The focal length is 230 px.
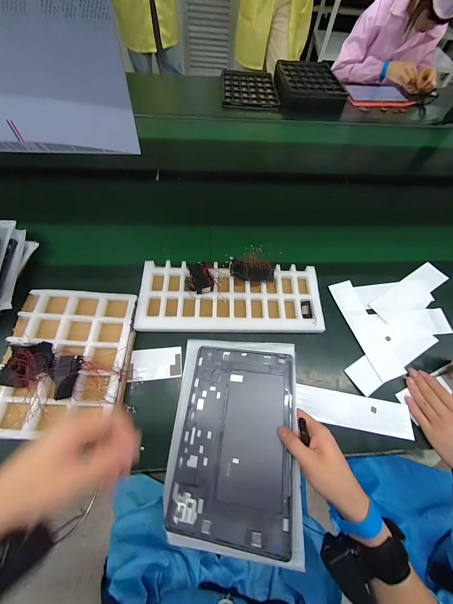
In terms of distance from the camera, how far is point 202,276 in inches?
18.48

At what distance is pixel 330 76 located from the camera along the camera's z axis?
3.016 ft

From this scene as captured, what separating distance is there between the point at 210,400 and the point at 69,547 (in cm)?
101.3

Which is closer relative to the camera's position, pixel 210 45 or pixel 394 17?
pixel 394 17

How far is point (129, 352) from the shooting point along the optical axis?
0.419 metres

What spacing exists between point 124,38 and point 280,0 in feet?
3.079

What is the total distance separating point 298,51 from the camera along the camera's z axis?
1.479m

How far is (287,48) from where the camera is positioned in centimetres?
142.2

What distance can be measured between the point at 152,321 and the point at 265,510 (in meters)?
0.337

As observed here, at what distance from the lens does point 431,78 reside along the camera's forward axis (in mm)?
923

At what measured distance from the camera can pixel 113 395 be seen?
37.2cm

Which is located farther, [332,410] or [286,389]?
[332,410]

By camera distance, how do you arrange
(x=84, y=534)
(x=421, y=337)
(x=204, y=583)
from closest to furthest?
1. (x=204, y=583)
2. (x=421, y=337)
3. (x=84, y=534)

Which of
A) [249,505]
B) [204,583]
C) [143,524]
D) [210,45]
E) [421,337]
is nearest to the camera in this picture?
[249,505]

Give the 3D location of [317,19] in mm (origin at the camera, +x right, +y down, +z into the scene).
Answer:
(636, -1977, 1593)

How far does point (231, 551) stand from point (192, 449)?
0.409 feet

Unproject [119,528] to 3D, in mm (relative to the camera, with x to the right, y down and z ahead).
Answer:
(-215, 454, 458)

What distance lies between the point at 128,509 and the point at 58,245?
595 millimetres

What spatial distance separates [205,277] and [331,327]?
0.929ft

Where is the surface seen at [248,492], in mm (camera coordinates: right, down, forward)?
(30, 264, 316)

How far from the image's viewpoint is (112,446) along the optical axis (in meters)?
0.222

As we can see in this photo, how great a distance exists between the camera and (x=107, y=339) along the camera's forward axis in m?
0.442

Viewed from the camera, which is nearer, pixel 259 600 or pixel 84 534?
pixel 259 600
